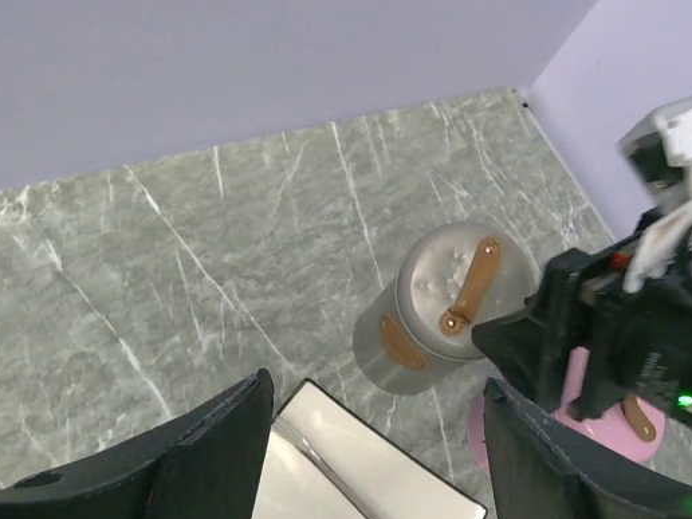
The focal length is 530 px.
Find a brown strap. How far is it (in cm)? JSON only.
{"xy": [460, 314], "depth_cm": 39.4}
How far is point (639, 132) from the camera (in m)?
0.217
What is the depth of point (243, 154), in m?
0.568
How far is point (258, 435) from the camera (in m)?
0.137
